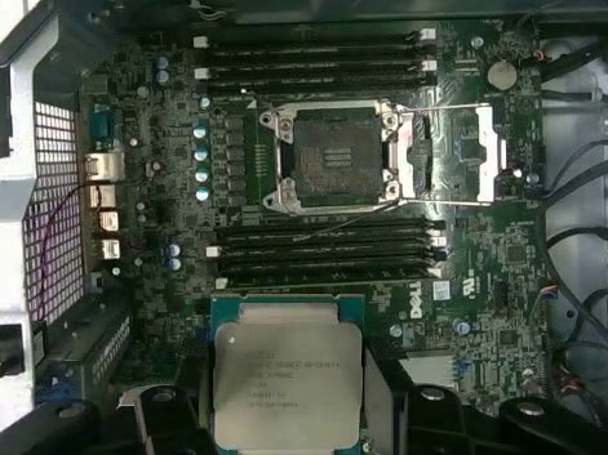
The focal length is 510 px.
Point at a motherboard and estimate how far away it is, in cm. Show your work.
Pixel: (342, 161)
Opposite edges: (95, 227), (539, 215)
Size in the image = √((539 − 95)² + (227 − 215)²) = 444 px
True size ≈ 30.2 cm
Depth = focal length × true size ÷ size in the image = 510 × 30.2 ÷ 444 = 34.7 cm
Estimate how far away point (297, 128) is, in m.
0.345
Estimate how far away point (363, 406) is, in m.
0.145
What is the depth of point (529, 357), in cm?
35.5
